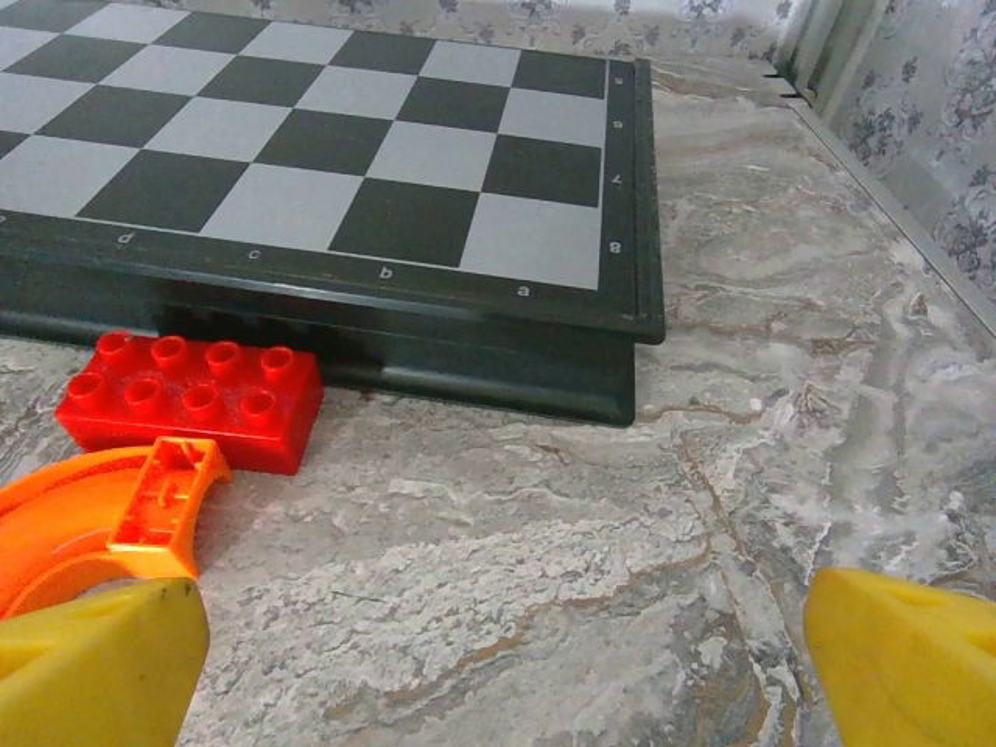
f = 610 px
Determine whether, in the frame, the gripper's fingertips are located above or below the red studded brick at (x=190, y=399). Below.
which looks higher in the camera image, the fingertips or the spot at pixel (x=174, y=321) The spot at pixel (x=174, y=321).
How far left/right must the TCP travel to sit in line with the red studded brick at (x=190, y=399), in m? 0.085 left
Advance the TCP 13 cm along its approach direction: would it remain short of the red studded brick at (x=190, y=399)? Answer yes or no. No.
